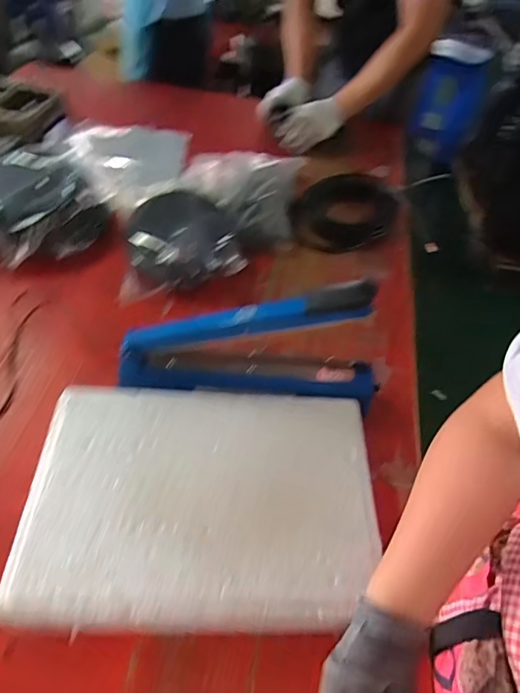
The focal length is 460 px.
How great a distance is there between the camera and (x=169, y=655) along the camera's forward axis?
0.508 m

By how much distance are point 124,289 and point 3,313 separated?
0.673 feet

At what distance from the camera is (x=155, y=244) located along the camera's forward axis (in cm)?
89.6

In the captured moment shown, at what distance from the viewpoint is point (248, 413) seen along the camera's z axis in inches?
24.83

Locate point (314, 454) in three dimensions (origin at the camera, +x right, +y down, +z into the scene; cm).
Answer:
(7.3, 14.5, 61.6)

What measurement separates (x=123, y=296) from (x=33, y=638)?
1.760 ft

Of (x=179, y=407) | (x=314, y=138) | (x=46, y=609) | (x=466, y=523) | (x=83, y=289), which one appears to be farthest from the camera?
(x=314, y=138)

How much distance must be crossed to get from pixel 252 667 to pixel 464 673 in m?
0.219

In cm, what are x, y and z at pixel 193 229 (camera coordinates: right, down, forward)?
(-13.0, -22.8, 89.3)

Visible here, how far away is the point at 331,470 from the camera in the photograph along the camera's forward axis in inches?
23.97

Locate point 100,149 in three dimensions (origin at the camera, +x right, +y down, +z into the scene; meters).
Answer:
(-0.398, -0.494, 1.146)

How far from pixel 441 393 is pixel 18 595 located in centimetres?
138.5

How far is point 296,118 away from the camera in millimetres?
1172

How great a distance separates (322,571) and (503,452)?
0.834 feet

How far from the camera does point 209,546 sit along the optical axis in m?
0.531

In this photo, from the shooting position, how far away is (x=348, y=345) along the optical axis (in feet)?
2.679

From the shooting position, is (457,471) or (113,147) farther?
(113,147)

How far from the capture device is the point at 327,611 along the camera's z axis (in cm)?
50.3

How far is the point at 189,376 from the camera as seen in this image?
2.204ft

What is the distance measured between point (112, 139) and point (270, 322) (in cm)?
80.1

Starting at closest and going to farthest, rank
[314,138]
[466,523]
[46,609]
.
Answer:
1. [466,523]
2. [46,609]
3. [314,138]

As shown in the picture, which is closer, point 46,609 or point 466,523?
point 466,523

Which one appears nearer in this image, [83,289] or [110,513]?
[110,513]
